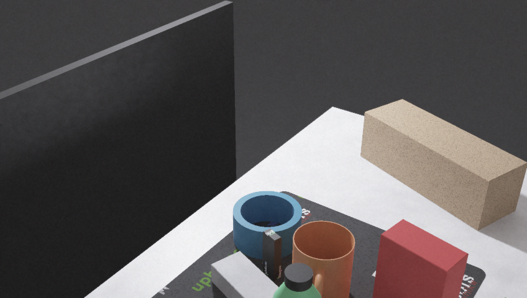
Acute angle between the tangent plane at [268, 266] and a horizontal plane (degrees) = 90
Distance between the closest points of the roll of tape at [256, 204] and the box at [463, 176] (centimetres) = 22
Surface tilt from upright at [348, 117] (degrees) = 90
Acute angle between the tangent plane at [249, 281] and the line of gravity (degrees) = 90
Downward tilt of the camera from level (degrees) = 31
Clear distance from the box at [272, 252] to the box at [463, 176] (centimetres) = 30
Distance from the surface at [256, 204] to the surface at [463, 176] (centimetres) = 30
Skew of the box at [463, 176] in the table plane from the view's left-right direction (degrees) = 56
